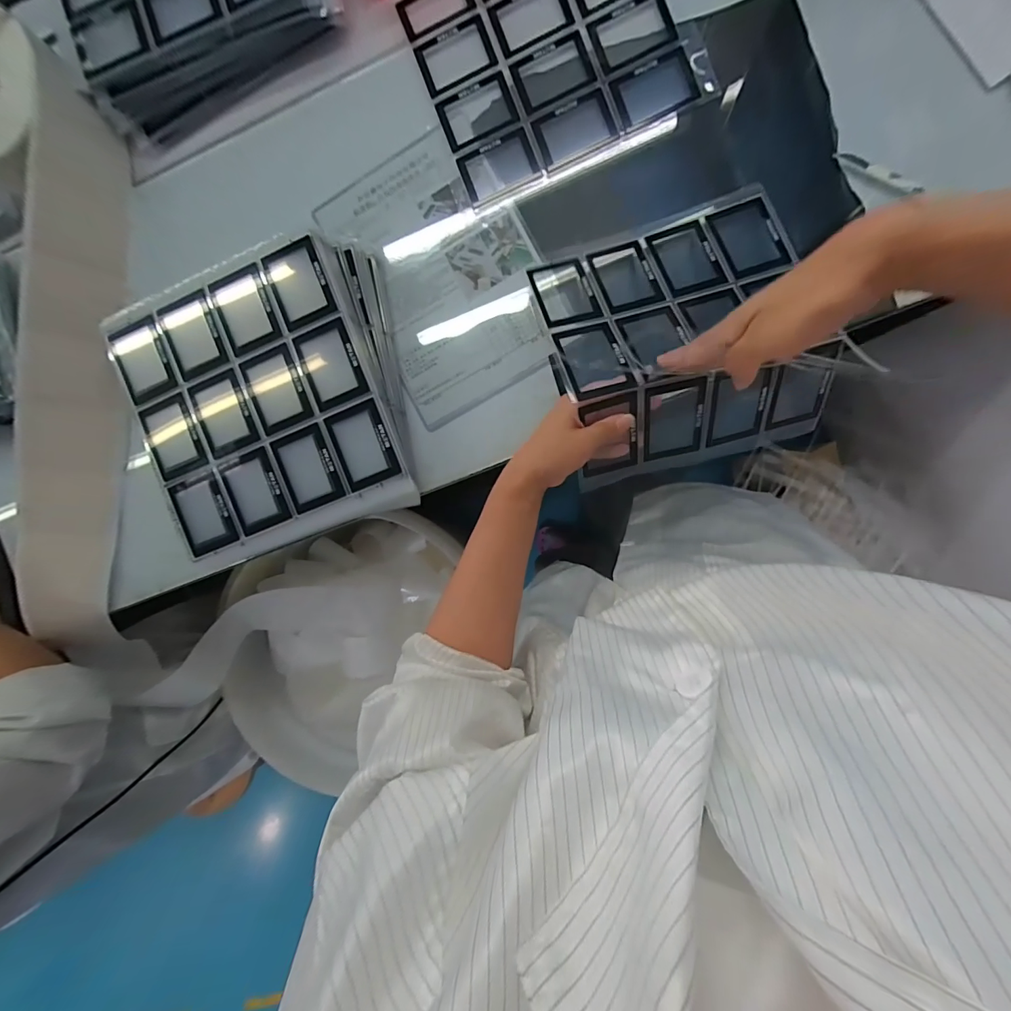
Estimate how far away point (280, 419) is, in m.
0.467
